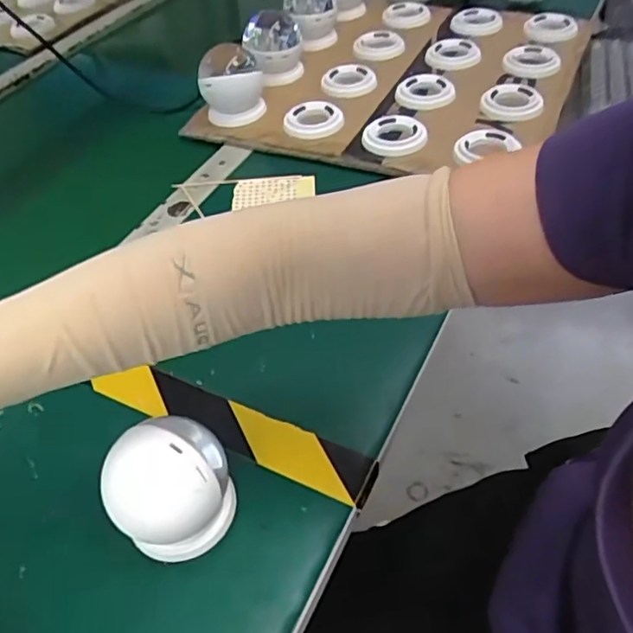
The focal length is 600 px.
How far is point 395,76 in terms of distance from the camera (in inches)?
32.20

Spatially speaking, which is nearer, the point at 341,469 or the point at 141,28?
the point at 341,469

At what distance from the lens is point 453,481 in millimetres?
1298

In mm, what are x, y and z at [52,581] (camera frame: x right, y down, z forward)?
(-173, 174, 392)

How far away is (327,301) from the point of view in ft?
1.096

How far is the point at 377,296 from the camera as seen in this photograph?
319 millimetres

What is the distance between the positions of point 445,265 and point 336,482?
20.0cm

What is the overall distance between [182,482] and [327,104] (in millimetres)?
554

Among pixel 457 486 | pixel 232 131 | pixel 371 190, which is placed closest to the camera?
pixel 371 190

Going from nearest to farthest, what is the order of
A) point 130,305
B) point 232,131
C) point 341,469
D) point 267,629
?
point 130,305 < point 267,629 < point 341,469 < point 232,131

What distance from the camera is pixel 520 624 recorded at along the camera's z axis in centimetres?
41.4

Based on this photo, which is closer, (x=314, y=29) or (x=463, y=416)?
(x=314, y=29)

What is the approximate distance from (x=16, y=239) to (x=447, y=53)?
30.28 inches

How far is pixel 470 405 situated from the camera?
1.355m

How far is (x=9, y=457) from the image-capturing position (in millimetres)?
445

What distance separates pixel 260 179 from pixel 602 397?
0.983 metres

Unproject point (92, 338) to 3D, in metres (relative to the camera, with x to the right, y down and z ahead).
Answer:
(-0.109, 0.011, 0.291)

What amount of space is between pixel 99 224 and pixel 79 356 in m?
0.854

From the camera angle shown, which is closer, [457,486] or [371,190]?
[371,190]

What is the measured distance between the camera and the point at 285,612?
380 mm

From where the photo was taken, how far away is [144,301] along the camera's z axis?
11.64 inches

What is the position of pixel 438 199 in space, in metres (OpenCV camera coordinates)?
(0.058, -0.056, 0.285)

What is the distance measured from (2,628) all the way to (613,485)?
366mm
